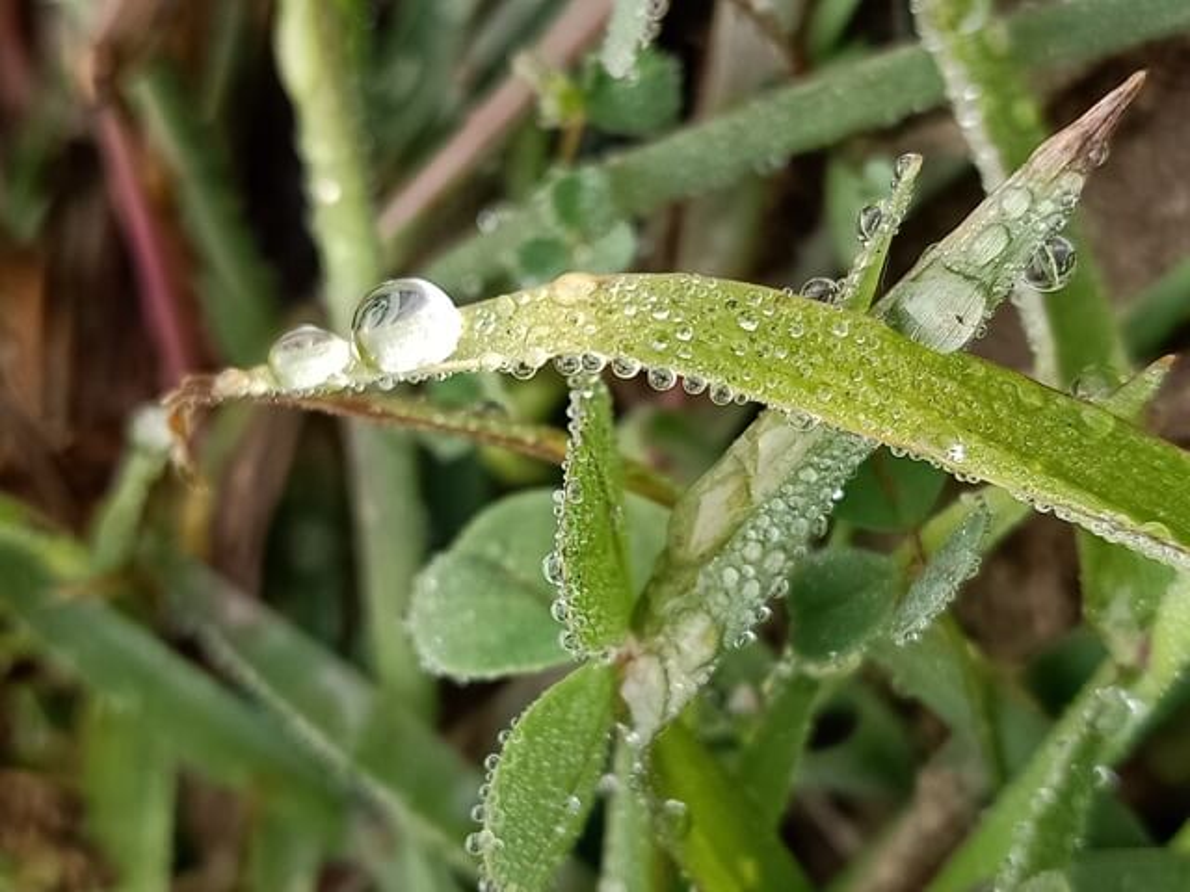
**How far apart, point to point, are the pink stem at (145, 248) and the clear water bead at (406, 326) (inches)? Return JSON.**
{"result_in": 1.7}

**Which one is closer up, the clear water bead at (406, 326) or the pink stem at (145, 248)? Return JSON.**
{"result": "clear water bead"}

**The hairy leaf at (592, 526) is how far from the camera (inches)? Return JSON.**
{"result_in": 2.6}

